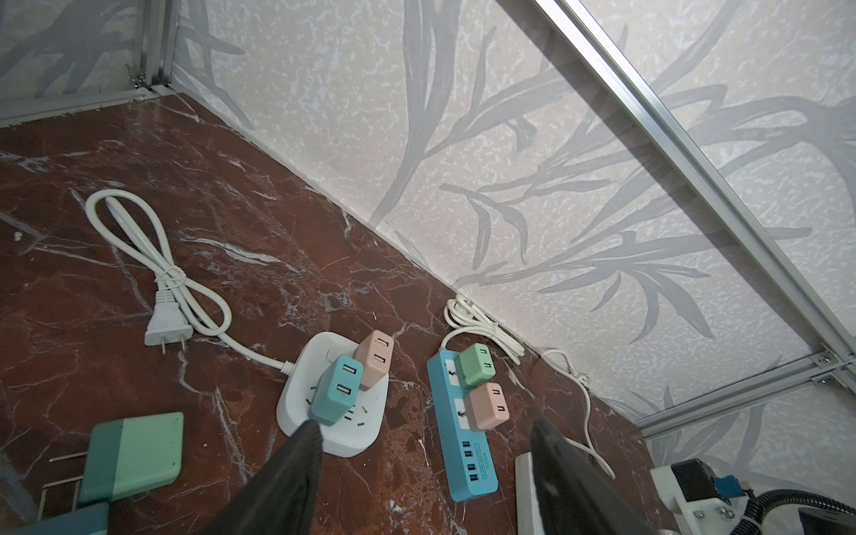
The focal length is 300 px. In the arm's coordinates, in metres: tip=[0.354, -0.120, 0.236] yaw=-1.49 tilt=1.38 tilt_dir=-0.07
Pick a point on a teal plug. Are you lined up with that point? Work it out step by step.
Teal plug: at (477, 370)
Going straight down, the gripper lands: below the picture
Offset right in the picture ≈ 0.202 m
Offset up in the picture ≈ 0.171 m
Picture right, in the arm's axes = (cos(yaw), sin(yaw)) = (cos(-1.49), sin(-1.49)) = (0.081, -0.997)
Picture up, in the arm's axes = (-sin(yaw), cos(yaw)) = (0.997, 0.081)
Move = offset right × picture right + offset up × picture up = 0.202 × (0.081, -0.997) + 0.171 × (0.997, 0.081) = (0.187, -0.188) m
New position = tip + move = (0.354, -0.120) + (0.187, -0.188) = (0.541, -0.308) m
Length of the move = √(0.187² + (-0.188)²) = 0.265 m
Lined up (within 0.02 m)? 0.265 ≥ 0.02, so no
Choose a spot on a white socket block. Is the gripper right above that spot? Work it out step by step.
White socket block: at (352, 433)
Going straight down, the gripper lands: below the picture
Offset right in the picture ≈ 0.066 m
Offset up in the picture ≈ 0.081 m
Picture right, in the arm's axes = (cos(yaw), sin(yaw)) = (cos(-1.49), sin(-1.49)) = (0.081, -0.997)
Picture up, in the arm's axes = (-sin(yaw), cos(yaw)) = (0.997, 0.081)
Move = offset right × picture right + offset up × picture up = 0.066 × (0.081, -0.997) + 0.081 × (0.997, 0.081) = (0.086, -0.059) m
New position = tip + move = (0.354, -0.120) + (0.086, -0.059) = (0.440, -0.179) m
Length of the move = √(0.086² + (-0.059)²) = 0.104 m
Lined up (within 0.02 m)? 0.104 ≥ 0.02, so no
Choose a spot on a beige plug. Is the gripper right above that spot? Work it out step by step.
Beige plug: at (372, 353)
Going straight down, the gripper lands: below the picture
Offset right in the picture ≈ 0.052 m
Offset up in the picture ≈ 0.132 m
Picture right, in the arm's axes = (cos(yaw), sin(yaw)) = (cos(-1.49), sin(-1.49)) = (0.081, -0.997)
Picture up, in the arm's axes = (-sin(yaw), cos(yaw)) = (0.997, 0.081)
Move = offset right × picture right + offset up × picture up = 0.052 × (0.081, -0.997) + 0.132 × (0.997, 0.081) = (0.136, -0.041) m
New position = tip + move = (0.354, -0.120) + (0.136, -0.041) = (0.490, -0.161) m
Length of the move = √(0.136² + (-0.041)²) = 0.142 m
Lined up (within 0.02 m)? 0.142 ≥ 0.02, so no
